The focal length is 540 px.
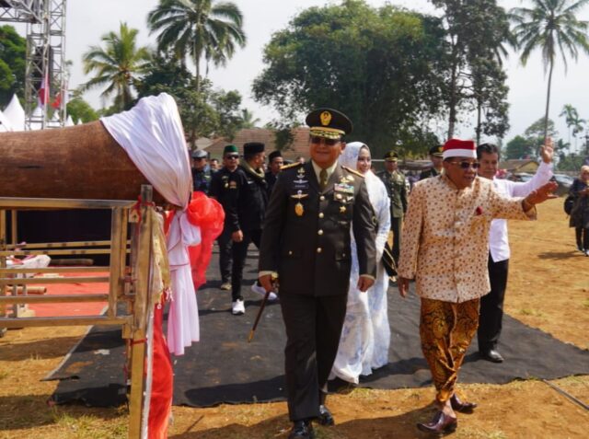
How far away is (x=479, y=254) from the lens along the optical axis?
11.1ft

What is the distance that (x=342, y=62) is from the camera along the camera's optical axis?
25.6m

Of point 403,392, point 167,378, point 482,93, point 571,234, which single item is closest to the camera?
point 167,378

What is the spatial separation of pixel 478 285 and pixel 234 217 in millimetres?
3192

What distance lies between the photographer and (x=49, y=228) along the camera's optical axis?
6.28m

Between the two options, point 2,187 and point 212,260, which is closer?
point 2,187

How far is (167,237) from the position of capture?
337cm

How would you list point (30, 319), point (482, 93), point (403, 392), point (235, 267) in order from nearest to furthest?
point (30, 319) → point (403, 392) → point (235, 267) → point (482, 93)

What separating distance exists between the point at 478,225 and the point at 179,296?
6.25 ft

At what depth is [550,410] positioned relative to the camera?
3562 millimetres

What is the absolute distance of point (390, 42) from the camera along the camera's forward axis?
84.9 ft

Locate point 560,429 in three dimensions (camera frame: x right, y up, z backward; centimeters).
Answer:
(162, -128, -330)

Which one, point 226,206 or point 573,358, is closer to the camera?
point 573,358

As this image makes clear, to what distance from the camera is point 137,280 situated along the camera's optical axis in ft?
8.29

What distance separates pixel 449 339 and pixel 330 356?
75 cm

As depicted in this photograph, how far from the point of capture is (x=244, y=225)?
20.8 feet

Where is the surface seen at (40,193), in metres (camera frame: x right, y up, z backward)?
(-1.14, 0.12, -2.43)

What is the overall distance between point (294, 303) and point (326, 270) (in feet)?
0.89

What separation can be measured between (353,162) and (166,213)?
160cm

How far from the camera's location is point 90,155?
2.49 meters

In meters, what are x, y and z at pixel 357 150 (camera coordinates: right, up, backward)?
(0.49, 0.54, -4.24)

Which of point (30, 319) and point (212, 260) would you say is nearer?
point (30, 319)

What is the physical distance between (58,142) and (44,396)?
2.01 m
